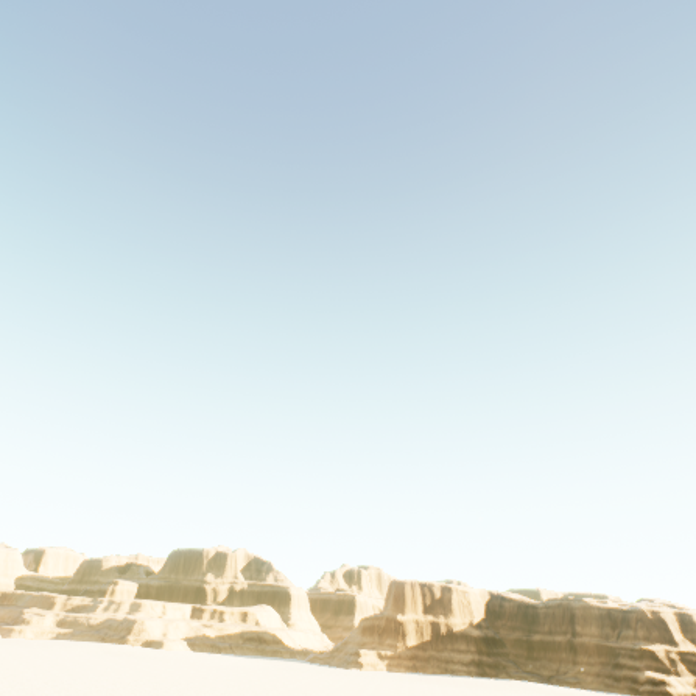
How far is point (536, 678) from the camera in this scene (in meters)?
78.2

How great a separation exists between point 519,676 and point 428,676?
1720cm

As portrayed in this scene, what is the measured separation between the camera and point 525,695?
6197 cm

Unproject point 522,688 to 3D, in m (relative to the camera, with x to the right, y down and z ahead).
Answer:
(22.89, 46.68, 66.03)

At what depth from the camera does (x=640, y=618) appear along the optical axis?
80.3 meters

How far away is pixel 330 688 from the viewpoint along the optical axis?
47867 millimetres

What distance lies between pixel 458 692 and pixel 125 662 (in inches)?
1607

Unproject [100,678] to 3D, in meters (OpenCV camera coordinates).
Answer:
(-22.04, 29.45, 38.64)

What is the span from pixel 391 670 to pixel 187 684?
154ft

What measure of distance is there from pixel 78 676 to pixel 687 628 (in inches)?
3451

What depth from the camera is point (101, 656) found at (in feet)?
197

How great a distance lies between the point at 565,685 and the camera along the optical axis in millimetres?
75419

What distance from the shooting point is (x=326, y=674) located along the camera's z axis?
63793 mm

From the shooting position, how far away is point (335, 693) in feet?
145

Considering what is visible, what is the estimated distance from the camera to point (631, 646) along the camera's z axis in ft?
255

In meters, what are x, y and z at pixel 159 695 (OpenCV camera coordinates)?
(-14.08, 25.93, 32.76)
